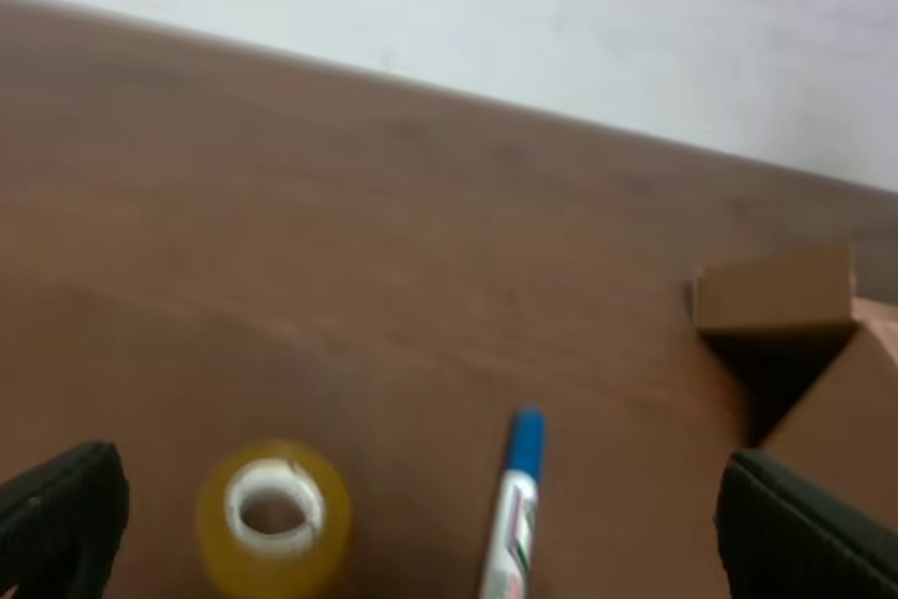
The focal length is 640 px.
Input: The blue marker sits on which side of the fingers, left or right? Use a full sentence.
Output: Measured against the claw, the blue marker lies right.
Input: Is the tape roll left or right of the gripper, and by how much? Use a full sentence.
Output: The side offset from the fingertips to the tape roll works out to 5.5 centimeters to the left.
Input: gripper pushed 5.4 centimeters where it points... still short of the blue marker? (Y/N)
Output: Y
Input: What is the depth gap between the gripper fingertips and the tape roll, along the approach direction only? Use a full sentence.
Output: Along the gripper's pointing direction, the tape roll lies ahead of the fingertips by 10.9 centimeters.
Input: Up-down offset from the TCP line to the blue marker, per the wrist camera? Use a full sentence.
Output: In the tool frame, the up-or-down offset from the tool line to the blue marker is 13.1 centimeters down.
